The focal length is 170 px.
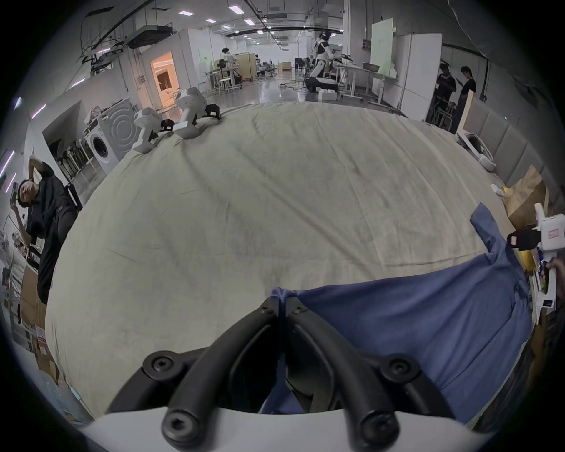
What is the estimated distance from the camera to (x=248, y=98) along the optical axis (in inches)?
115.59

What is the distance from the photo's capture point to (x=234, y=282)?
0.632 ft

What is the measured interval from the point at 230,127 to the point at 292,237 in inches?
19.27

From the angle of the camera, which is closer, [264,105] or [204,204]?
[204,204]

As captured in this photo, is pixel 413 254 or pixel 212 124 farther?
pixel 212 124

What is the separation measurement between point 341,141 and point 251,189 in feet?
0.967

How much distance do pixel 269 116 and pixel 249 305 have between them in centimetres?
62.2

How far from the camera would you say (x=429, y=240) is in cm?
21.3

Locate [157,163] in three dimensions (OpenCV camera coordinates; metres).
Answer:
(-0.390, -0.197, 0.405)

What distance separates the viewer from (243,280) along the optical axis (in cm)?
19.4

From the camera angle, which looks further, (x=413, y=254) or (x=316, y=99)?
(x=316, y=99)

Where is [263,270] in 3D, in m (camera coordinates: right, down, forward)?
(-0.023, 0.054, 0.202)

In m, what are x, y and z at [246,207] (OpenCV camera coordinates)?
(-0.058, -0.031, 0.265)

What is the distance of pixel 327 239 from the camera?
0.225 metres

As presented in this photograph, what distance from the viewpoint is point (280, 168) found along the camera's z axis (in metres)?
0.326

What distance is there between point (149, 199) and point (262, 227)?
0.947 ft

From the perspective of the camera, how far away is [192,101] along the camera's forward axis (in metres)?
0.428

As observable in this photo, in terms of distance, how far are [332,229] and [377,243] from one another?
71 millimetres

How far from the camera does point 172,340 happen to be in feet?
0.474

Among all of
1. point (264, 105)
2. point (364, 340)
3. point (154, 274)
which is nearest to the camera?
point (364, 340)

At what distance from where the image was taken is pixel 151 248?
0.222 metres

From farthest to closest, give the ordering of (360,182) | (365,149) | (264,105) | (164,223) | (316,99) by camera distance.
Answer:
(316,99), (264,105), (365,149), (360,182), (164,223)

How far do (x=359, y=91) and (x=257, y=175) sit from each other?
16.326 feet
